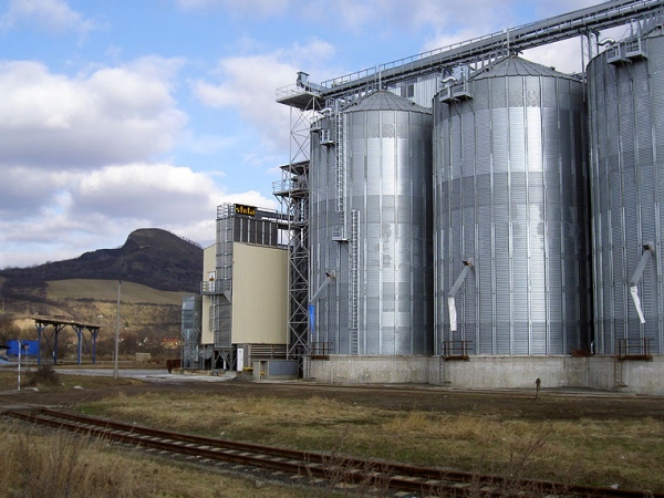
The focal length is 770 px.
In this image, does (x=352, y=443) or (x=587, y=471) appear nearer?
(x=587, y=471)

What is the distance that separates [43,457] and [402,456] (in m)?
9.01

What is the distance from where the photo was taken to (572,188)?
5600 centimetres

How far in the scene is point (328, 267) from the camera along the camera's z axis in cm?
6900

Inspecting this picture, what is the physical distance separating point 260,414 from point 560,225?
3171 centimetres

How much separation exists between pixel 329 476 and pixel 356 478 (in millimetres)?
2149

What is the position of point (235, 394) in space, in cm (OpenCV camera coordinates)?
(-572, 860, 4525)

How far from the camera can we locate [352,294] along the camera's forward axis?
2591 inches

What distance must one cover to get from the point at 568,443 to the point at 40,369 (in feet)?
146

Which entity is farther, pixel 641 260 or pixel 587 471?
pixel 641 260

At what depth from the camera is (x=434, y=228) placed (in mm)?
61562

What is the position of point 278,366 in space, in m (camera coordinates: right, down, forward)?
(-5.14, 11.28, 73.25)

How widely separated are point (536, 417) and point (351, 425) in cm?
746

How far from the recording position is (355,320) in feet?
215

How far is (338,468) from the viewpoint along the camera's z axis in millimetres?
12031

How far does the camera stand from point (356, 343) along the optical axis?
65.1 metres

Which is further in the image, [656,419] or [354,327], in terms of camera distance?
[354,327]

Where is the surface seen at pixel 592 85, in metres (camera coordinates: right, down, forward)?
(18.29, -11.45, 53.72)

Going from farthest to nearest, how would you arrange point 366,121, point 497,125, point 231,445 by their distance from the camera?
point 366,121 > point 497,125 > point 231,445

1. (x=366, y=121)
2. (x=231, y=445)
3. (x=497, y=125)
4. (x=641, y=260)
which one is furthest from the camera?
(x=366, y=121)

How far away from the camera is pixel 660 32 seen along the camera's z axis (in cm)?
4959

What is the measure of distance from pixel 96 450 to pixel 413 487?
7.58m

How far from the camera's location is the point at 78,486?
13203 millimetres
